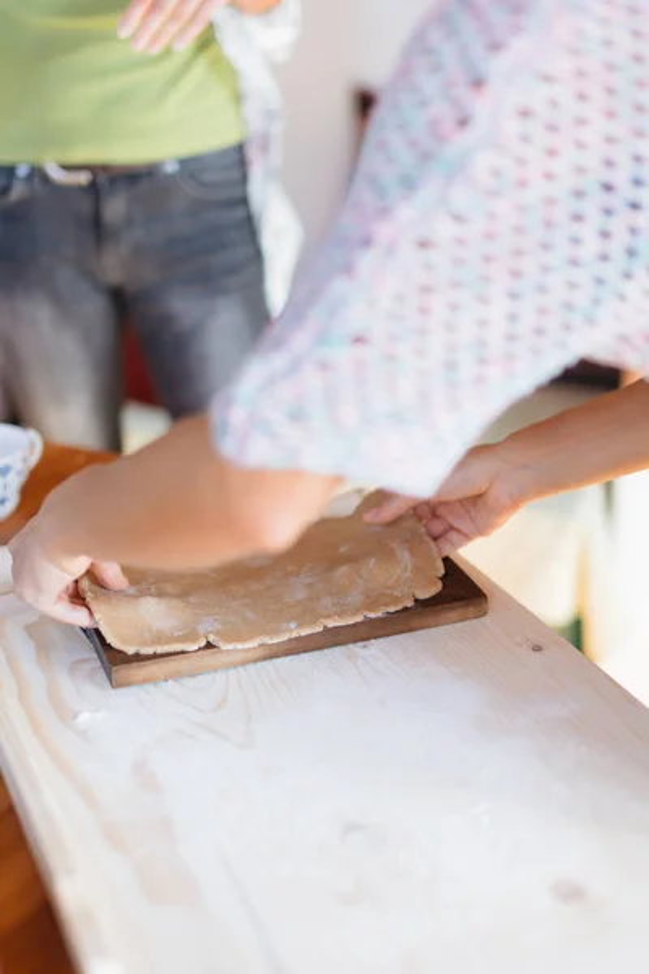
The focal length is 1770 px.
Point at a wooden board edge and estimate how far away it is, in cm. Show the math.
Position in the image: (297, 645)
Opposite edges: (106, 674), (485, 603)
Size in pixels = √((485 − 106)² + (674 − 603)²) = 386 px
Physical size ≈ 31.0 cm
Depth = focal length × physical size ÷ size in pixels = 1770 × 31.0 ÷ 386 = 142.2 cm
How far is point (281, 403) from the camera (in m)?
1.08
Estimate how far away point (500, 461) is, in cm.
151.2
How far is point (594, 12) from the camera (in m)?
1.04
